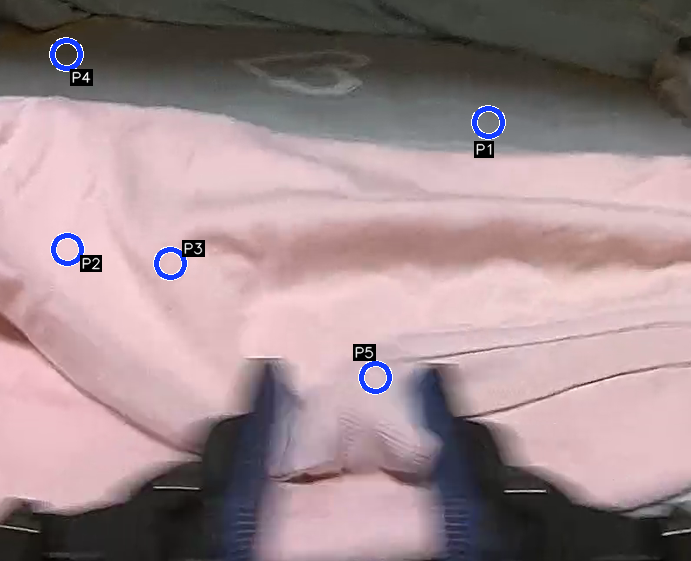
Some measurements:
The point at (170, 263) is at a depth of 133mm.
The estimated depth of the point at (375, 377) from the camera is 125mm.
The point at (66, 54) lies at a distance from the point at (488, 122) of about 343mm.
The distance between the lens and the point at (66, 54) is 375mm.
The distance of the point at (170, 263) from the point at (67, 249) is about 29mm.
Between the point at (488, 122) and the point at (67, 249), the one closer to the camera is the point at (67, 249).
